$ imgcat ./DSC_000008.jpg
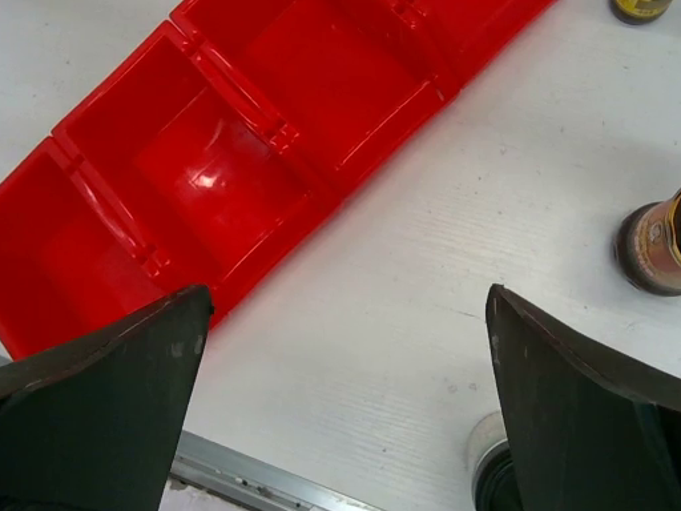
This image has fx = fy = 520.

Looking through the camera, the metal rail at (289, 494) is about 40.3 cm away.
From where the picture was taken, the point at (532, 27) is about 40.1 cm away.
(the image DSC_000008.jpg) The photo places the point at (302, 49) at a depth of 43.6 cm.
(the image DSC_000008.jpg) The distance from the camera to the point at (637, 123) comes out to 37.7 cm.
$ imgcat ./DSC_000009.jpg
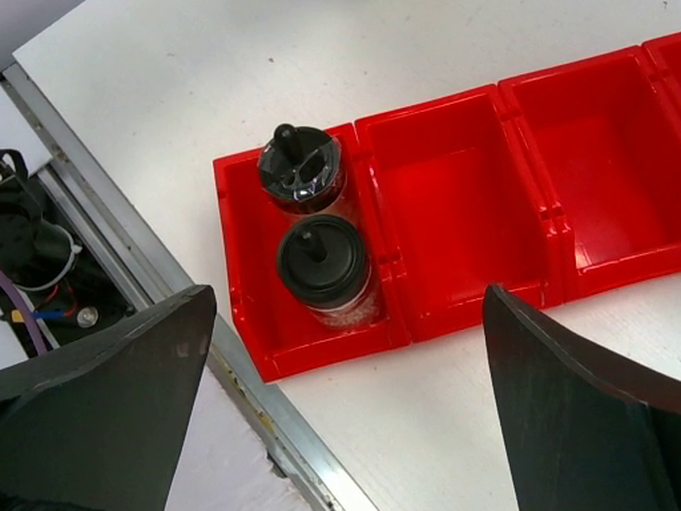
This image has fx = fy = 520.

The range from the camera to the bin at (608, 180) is 44.6 cm.
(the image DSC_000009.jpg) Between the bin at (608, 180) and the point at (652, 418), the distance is 44.1 cm.
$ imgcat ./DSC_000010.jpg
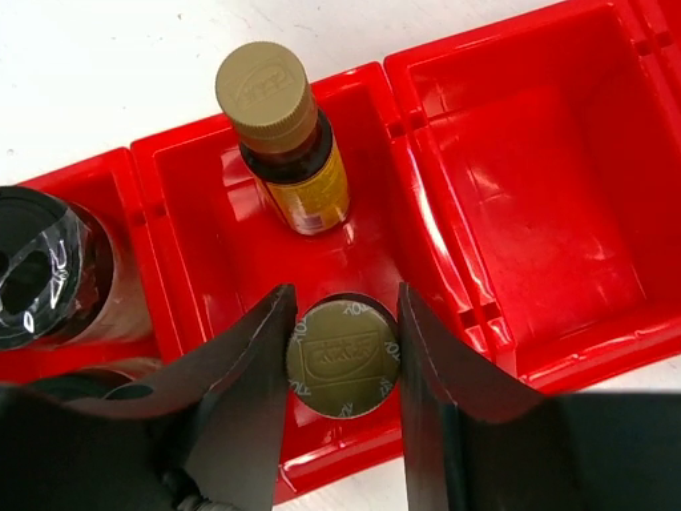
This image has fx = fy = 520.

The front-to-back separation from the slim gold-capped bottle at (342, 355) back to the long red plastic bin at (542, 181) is 17.6 cm.
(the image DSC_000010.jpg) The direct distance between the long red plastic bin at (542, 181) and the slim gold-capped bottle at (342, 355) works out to 22.2 cm.
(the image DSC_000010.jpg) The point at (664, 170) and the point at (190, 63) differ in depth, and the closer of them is the point at (664, 170).
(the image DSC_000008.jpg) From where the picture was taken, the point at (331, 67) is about 42.9 cm away.
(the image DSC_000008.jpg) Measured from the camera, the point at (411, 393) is 39.1 cm away.
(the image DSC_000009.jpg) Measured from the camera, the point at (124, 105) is 57.3 cm away.
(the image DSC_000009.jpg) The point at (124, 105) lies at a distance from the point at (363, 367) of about 38.7 cm.
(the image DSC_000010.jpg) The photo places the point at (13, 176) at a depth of 32.1 cm.
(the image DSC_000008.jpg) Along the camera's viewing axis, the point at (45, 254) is 45.4 cm out.
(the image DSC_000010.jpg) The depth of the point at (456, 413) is 6.4 cm.
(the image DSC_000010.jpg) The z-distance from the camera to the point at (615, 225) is 29.2 cm.
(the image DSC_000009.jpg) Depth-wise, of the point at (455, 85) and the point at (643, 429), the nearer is the point at (643, 429).
